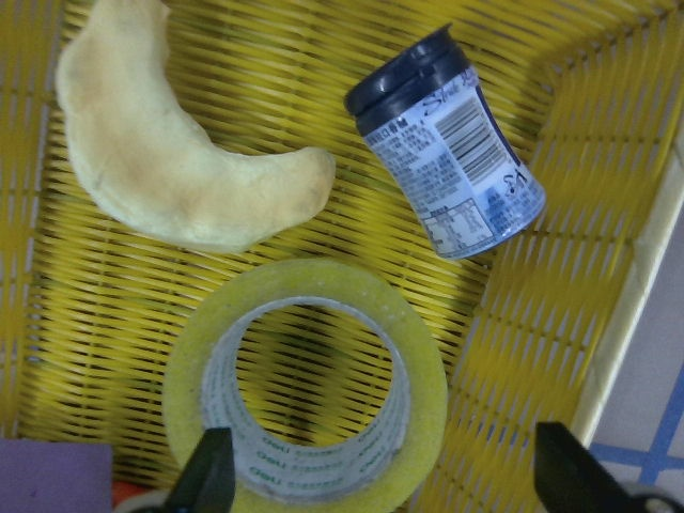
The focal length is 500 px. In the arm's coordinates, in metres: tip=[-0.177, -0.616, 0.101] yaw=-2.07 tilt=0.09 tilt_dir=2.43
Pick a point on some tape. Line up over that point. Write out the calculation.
Tape: at (369, 472)
Where the gripper would land: (371, 337)
Offset right in the picture ~ -0.003 m
Offset up in the picture ~ -0.036 m
Picture right, in the arm's axes = (cos(yaw), sin(yaw)) = (cos(-2.07), sin(-2.07)) = (-0.479, -0.878)
Picture up, in the arm's axes = (-sin(yaw), cos(yaw)) = (0.878, -0.479)
Move = offset right * picture right + offset up * picture up = -0.003 * (-0.479, -0.878) + (-0.036) * (0.878, -0.479) = (-0.030, 0.020) m
New position = tip + move = (-0.177, -0.616) + (-0.030, 0.020) = (-0.207, -0.596) m
Length of the move = sqrt((-0.030)**2 + 0.020**2) = 0.036 m
Lined up already (within 0.02 m)? 0.036 >= 0.02, so no
